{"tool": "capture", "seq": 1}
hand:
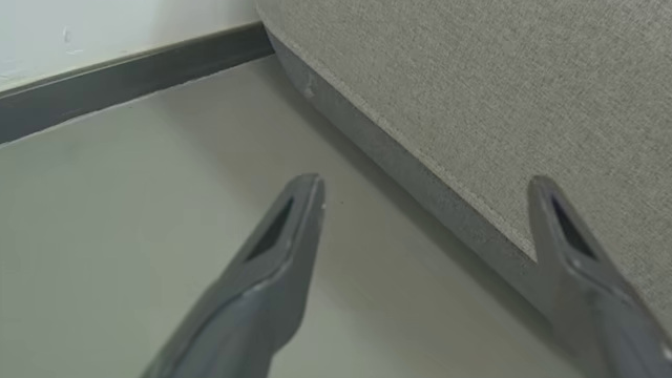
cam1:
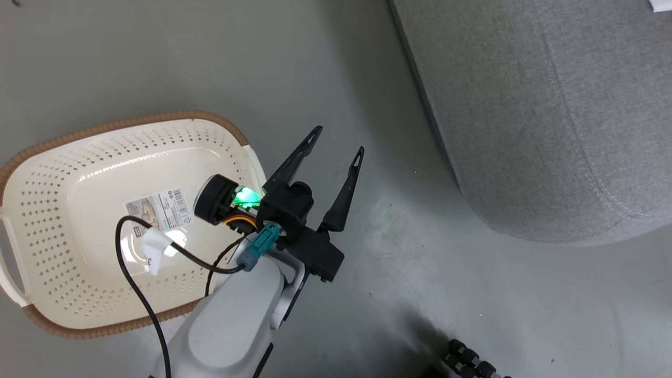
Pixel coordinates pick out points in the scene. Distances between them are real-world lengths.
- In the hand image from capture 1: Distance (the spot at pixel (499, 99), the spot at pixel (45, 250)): 34.0 cm
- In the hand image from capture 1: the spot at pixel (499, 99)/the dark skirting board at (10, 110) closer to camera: The spot at pixel (499, 99)
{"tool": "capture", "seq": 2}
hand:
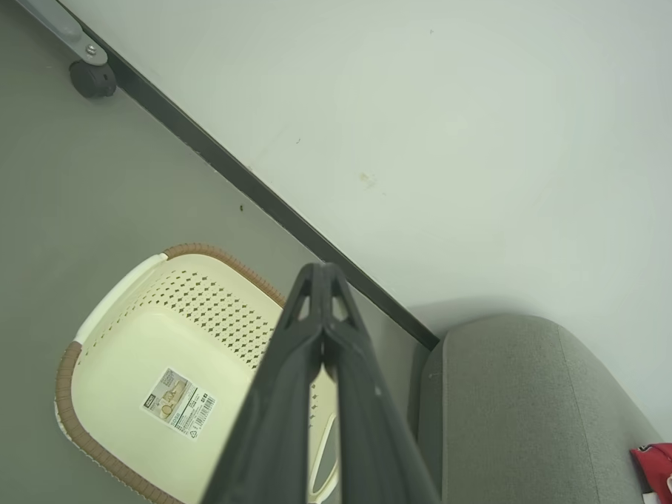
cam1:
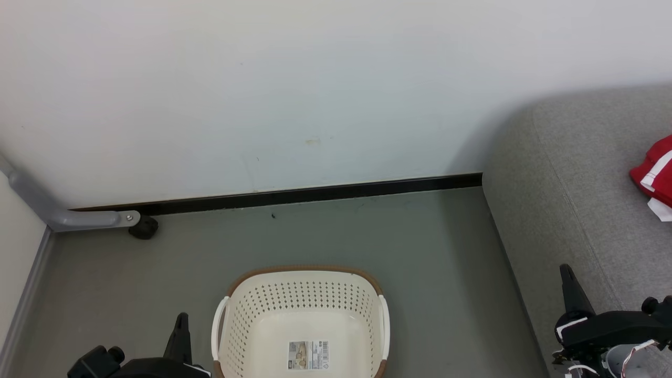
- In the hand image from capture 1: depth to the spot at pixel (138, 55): 50.5 cm
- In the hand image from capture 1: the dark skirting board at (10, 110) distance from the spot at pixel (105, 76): 7.9 cm
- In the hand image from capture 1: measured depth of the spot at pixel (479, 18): 29.5 cm
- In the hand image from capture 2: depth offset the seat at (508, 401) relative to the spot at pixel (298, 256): -12.9 cm
